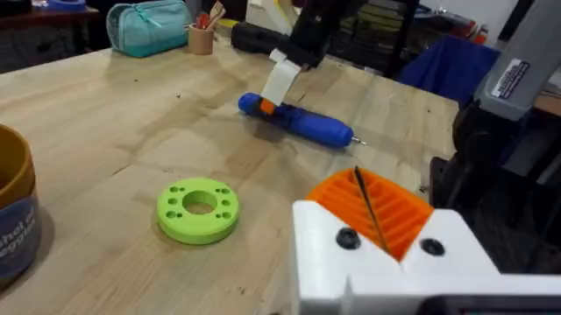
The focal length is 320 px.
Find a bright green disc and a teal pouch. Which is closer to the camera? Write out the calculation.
Bright green disc: at (194, 228), depth: about 32.0 cm
Teal pouch: at (145, 24), depth: about 66.7 cm
Compare the depths: 32.0 < 66.7
Closer to the camera: bright green disc
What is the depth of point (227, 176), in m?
0.425
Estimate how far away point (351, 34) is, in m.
1.630
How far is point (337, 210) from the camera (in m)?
0.129
